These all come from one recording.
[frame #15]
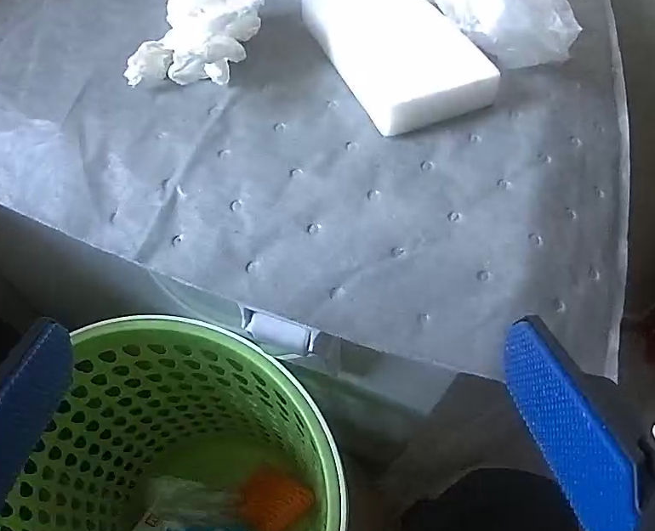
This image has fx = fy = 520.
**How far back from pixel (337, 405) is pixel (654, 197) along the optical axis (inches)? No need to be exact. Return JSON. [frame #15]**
{"value_in": 10}

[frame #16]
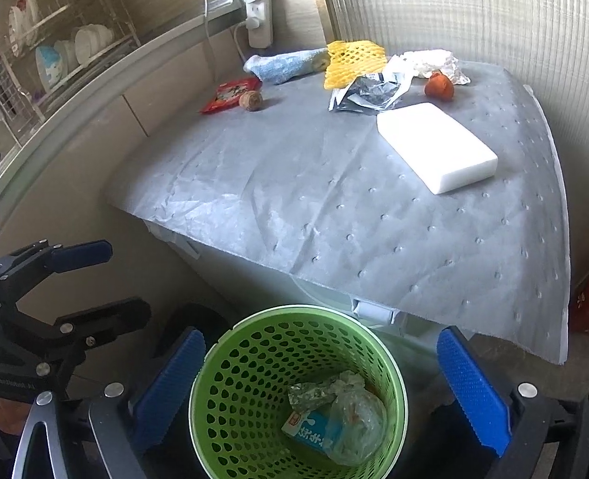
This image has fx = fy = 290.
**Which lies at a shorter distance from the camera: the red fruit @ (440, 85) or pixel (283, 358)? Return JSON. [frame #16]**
{"value": "red fruit @ (440, 85)"}

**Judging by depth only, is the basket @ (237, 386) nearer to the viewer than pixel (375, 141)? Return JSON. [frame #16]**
{"value": false}

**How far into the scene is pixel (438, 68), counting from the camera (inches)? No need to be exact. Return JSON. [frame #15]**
{"value_in": 8}

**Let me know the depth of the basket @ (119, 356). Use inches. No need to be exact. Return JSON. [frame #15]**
{"value_in": 15}

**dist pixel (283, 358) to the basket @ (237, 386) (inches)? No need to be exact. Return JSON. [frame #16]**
{"value_in": 4}

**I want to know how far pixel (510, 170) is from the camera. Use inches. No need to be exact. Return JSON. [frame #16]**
{"value_in": 7}

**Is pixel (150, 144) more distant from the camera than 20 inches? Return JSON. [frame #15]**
{"value": false}

